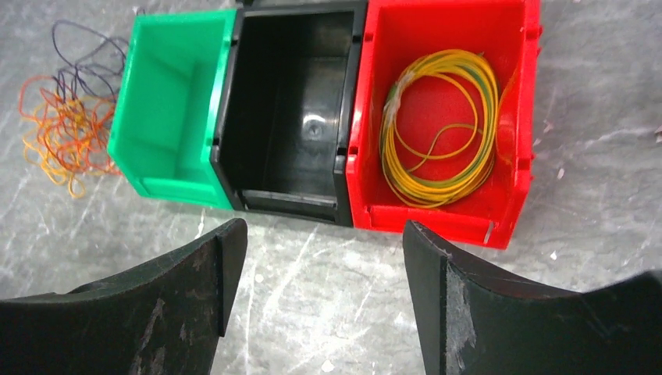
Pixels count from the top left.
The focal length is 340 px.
### Please tell me the depth of the point at (x=557, y=222) as seen from the camera. A rough figure will do. Reply in plain English.
The point at (x=557, y=222) sits 27 centimeters from the camera.

### Compute the norm of the vector from the point at (x=582, y=183) to the point at (x=341, y=310). A rough figure will do. Reply in plain English.
The distance from the point at (x=582, y=183) to the point at (x=341, y=310) is 23 centimeters.

### From the camera's point of view, is the point at (x=582, y=183) or the point at (x=341, y=310) farther away? Reply in plain English.
In terms of distance to the camera, between the point at (x=341, y=310) and the point at (x=582, y=183) the larger belongs to the point at (x=341, y=310).

### What's the distance from my viewpoint to the point at (x=297, y=160)? A rough figure will do. Reply in plain English.
The z-distance from the camera to the point at (x=297, y=160) is 35 centimeters.

### which is nearer, the point at (x=527, y=284) or the point at (x=55, y=270)
Reply in plain English.
Looking at the point at (x=527, y=284) and the point at (x=55, y=270), what sits nearer the lens is the point at (x=527, y=284).

